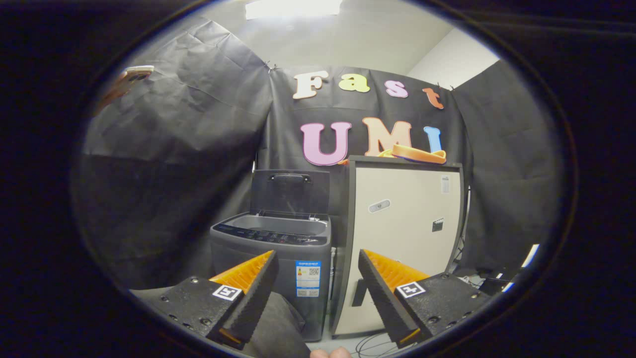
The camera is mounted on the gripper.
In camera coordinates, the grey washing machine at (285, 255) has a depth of 0.33 m.
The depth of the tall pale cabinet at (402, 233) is 0.37 m.
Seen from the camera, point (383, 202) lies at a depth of 0.37 m.
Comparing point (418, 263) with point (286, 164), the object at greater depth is point (286, 164).
